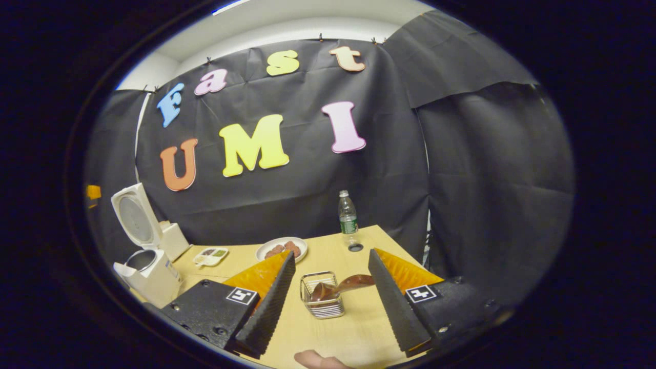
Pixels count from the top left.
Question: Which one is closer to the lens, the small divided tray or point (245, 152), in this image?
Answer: the small divided tray

